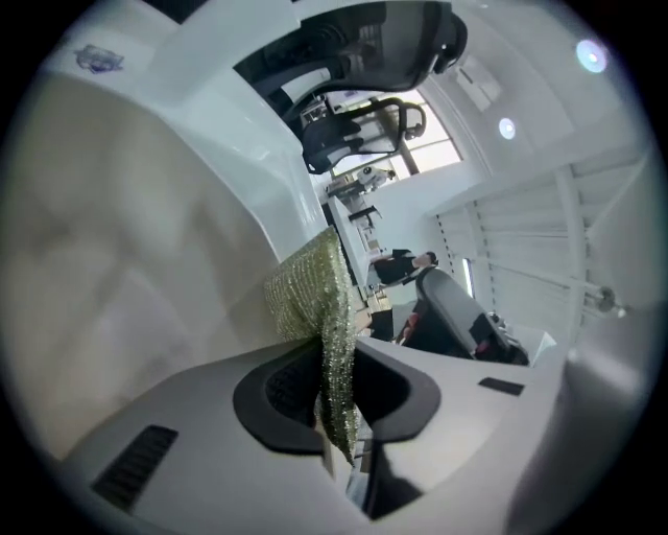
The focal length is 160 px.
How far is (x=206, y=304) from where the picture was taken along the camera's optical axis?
0.111 m

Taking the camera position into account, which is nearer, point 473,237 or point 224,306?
point 224,306

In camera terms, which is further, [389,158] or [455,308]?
[389,158]

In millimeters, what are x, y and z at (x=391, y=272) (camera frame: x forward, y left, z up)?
(2192, -877, -131)

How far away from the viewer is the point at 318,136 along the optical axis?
29.70 inches

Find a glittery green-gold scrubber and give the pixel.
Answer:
(313, 298)

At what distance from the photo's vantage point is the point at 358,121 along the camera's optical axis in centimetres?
69.9

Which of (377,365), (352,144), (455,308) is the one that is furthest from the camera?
(352,144)

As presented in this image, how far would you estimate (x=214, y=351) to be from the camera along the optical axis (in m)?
0.105

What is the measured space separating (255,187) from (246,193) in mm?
15

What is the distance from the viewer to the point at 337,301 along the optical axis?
9.3 cm

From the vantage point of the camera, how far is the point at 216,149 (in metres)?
0.116

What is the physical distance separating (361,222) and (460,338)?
998 mm

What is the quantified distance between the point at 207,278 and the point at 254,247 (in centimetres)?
4.9

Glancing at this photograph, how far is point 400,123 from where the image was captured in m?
0.697

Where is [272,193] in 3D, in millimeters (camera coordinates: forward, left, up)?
(225, 91, 108)

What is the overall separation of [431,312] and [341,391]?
0.285 ft

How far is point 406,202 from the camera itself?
408.1cm
